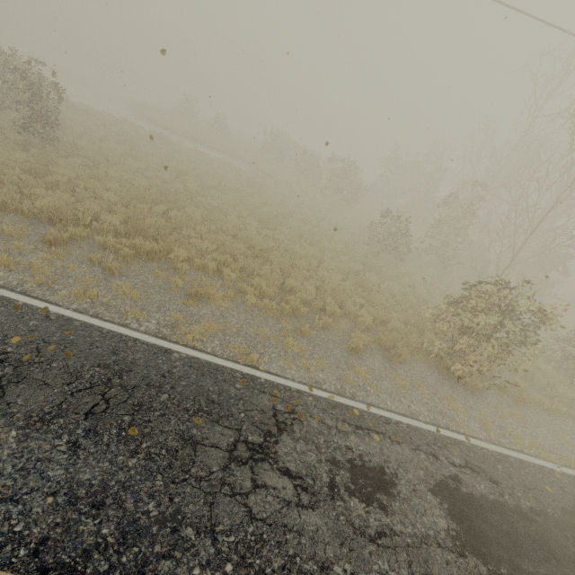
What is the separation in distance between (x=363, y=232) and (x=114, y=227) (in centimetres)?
1415

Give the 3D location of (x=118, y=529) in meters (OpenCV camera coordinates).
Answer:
(-1.99, 2.84, 3.38)

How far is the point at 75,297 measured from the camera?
633cm

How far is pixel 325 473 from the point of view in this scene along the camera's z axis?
4812mm

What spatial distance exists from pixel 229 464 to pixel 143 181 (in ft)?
38.6

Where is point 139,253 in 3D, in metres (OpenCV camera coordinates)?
(-4.41, -1.00, 8.57)

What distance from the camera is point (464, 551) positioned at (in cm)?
453

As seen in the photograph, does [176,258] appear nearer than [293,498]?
No

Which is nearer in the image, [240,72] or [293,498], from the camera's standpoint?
[293,498]

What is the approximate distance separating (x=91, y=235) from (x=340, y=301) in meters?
8.08

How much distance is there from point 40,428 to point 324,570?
425cm

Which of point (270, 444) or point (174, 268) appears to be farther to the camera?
point (174, 268)

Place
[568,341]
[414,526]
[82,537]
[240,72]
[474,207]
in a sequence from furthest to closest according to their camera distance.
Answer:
[240,72]
[474,207]
[568,341]
[414,526]
[82,537]

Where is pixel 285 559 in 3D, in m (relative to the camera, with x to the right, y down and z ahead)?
(-0.03, 3.48, 3.68)

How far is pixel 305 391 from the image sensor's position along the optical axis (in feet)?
20.4

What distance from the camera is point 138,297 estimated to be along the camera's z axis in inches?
278

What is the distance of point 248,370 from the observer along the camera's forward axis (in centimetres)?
616

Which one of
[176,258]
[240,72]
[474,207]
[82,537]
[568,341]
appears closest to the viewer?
[82,537]

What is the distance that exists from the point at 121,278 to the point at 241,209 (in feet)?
24.7

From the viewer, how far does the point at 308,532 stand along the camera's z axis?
4012mm

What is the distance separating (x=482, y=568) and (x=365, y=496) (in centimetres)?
196

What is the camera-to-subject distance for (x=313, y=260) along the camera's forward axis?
1184cm

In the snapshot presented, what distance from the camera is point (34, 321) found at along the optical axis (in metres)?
5.34
